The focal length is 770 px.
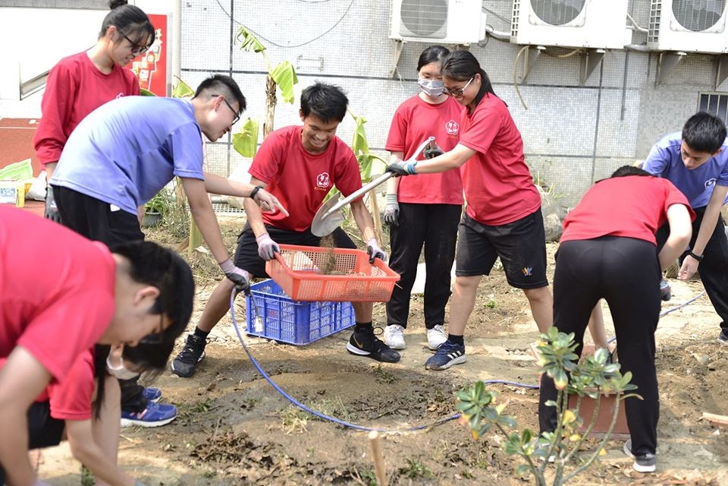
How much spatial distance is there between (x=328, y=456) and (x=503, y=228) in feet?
5.60

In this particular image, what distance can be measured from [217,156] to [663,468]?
5.58 meters

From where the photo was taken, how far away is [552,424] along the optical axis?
11.6 feet

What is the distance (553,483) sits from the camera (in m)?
3.13

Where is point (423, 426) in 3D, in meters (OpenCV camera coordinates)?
(0.30, 0.91, 3.81)

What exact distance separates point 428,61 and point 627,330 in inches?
87.5

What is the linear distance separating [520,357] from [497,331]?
55 cm

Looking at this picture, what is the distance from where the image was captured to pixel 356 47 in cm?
795

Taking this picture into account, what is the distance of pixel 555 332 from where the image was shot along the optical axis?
108 inches

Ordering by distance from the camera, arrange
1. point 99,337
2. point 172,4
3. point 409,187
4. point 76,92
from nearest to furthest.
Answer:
point 99,337 < point 76,92 < point 409,187 < point 172,4

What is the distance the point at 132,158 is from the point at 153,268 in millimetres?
1541

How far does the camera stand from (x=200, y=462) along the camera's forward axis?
3369mm

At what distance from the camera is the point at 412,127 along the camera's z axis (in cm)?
487

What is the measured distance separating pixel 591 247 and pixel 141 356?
195 cm

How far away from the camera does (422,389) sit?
169 inches

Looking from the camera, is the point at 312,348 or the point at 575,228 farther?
the point at 312,348

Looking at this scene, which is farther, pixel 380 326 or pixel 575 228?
pixel 380 326

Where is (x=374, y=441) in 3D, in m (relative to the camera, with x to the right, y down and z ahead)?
(0.03, 0.67, 2.61)

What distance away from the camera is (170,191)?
7320 mm

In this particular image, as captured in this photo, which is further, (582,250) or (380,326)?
(380,326)

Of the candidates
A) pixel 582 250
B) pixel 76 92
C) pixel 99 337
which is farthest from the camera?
pixel 76 92

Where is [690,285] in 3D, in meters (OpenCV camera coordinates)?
(2.89, 0.37, 6.80)

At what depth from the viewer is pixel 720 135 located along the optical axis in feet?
14.2
